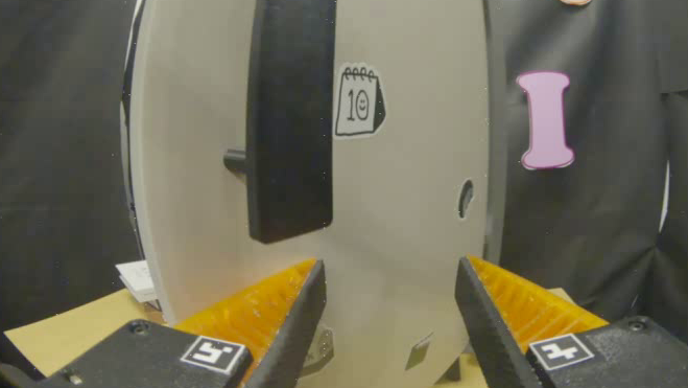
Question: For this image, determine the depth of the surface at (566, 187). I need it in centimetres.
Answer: ~78.7 cm

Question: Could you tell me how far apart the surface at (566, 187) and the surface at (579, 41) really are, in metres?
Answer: ~0.480 m

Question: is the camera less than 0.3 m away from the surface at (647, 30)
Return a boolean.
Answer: false

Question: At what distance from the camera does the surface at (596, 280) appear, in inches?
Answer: ~32.3 in

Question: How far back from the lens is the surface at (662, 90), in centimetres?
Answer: ~60.7 cm

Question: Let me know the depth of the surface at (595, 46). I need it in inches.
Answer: ~25.7 in

